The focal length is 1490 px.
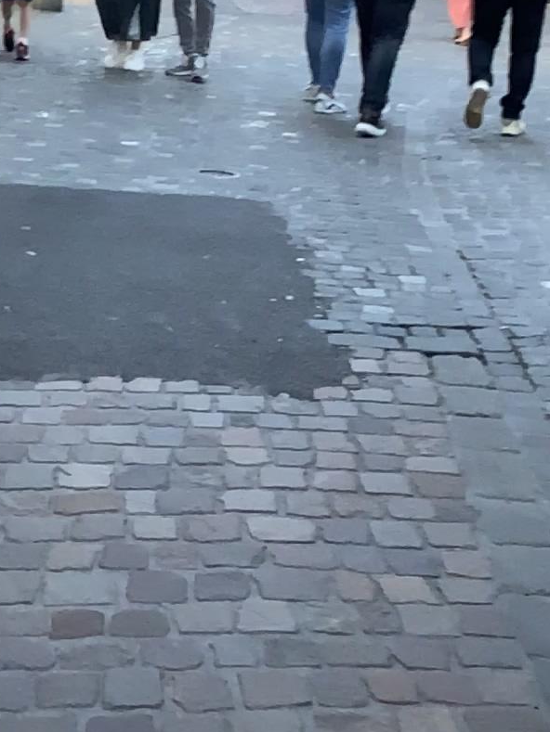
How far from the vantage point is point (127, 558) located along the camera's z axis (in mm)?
2716

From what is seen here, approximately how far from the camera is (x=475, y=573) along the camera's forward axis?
9.08ft

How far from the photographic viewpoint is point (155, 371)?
371 cm

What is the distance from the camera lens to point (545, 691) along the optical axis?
239cm

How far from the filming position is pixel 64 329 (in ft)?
13.0

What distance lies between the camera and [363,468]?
3210 millimetres

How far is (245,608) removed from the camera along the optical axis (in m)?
2.57
